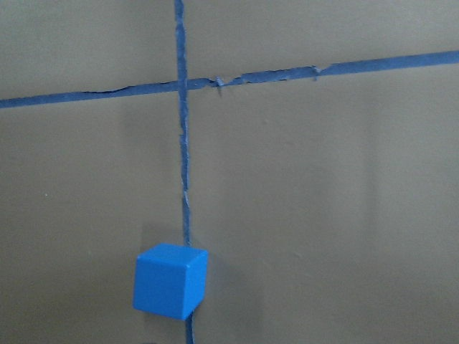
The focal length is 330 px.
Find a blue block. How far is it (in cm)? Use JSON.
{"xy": [169, 284], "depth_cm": 28.1}
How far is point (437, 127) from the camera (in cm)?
27.0
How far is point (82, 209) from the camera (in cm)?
35.9
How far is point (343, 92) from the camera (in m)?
0.287
